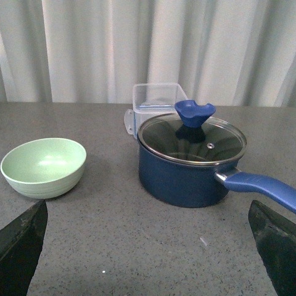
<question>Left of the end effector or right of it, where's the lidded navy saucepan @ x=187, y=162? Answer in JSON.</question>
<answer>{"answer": "right"}</answer>
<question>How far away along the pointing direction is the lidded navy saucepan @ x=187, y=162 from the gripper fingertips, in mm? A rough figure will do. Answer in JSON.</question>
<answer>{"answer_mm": 201}</answer>
